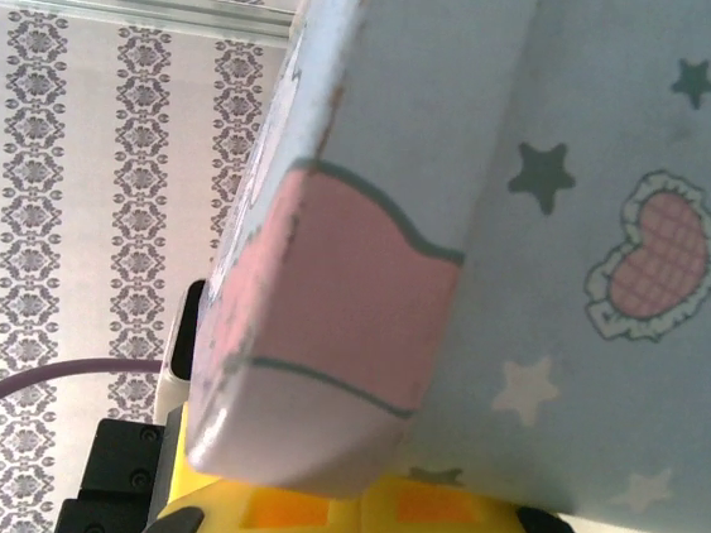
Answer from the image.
- In terms of distance to the camera, which is greater: the point at column 71, row 77 or the point at column 171, row 440?
[A] the point at column 71, row 77
[B] the point at column 171, row 440
- A
- In terms of distance to the camera, which is greater: the point at column 114, row 105 or the point at column 375, row 440?
[A] the point at column 375, row 440
[B] the point at column 114, row 105
- B
- What is the distance between the camera and the point at column 224, row 193?
[A] 74 cm
[B] 10 cm
[C] 20 cm
[D] 38 cm
- A
- what is distance of the point at column 97, row 258 to the camera
[A] 69 cm
[B] 119 cm
- A
- The point at column 163, row 216 — depth?
[A] 32 cm
[B] 48 cm
[C] 71 cm
[D] 21 cm
- C
